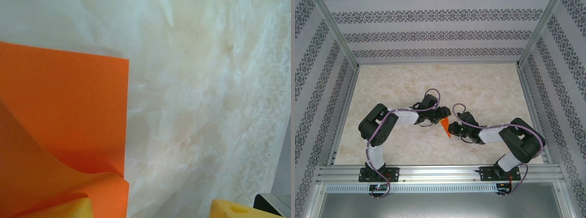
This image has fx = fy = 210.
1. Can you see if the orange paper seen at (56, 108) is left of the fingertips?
Yep.
